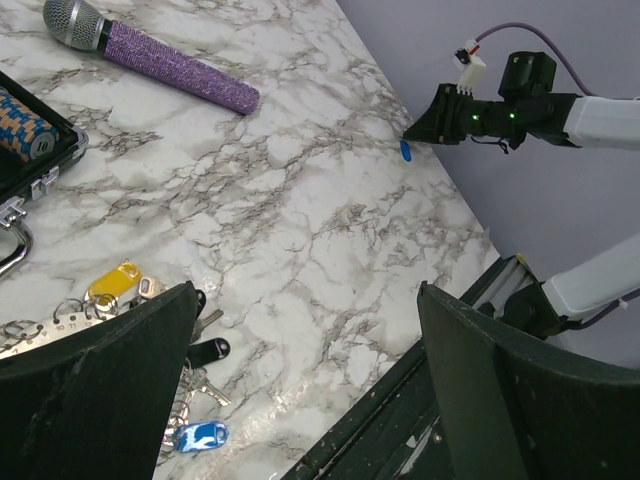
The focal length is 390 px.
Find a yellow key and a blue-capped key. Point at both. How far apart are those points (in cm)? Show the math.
Yellow key: pixel (125, 275), depth ≈ 35.7 cm
Blue-capped key: pixel (196, 437), depth ≈ 33.3 cm
Gap in the image plane ≈ 15.5 cm
Depth gap = 35.7 − 33.3 = 2.4 cm
Distance = √(gap in the image plane² + depth gap²) = √(15.5² + 2.4²) = 15.7 cm
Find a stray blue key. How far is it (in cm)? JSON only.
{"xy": [405, 149], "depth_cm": 74.9}
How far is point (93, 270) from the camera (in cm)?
34.6
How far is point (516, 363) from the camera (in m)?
0.08
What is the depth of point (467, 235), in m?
0.75
